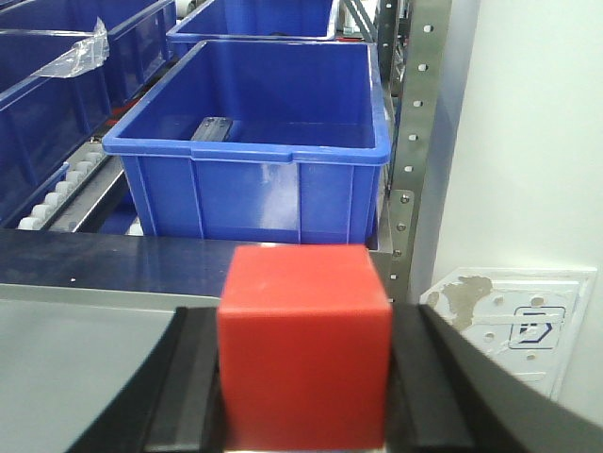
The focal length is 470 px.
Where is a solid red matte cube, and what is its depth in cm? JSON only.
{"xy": [304, 310], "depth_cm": 8.4}
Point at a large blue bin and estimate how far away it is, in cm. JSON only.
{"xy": [292, 176], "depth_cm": 57.5}
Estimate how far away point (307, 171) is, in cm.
56.9
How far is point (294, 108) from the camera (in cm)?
99.8
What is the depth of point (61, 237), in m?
0.631
